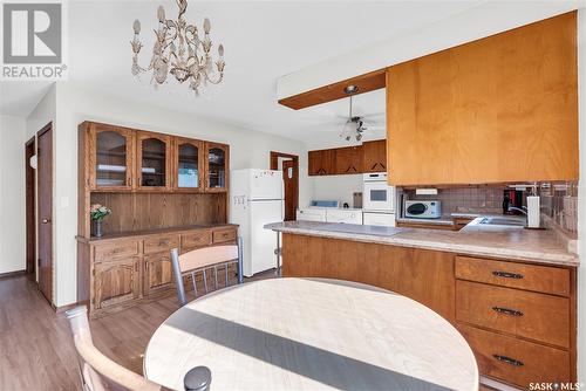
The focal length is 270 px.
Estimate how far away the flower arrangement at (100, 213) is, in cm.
279.5
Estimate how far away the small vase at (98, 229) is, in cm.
282.4
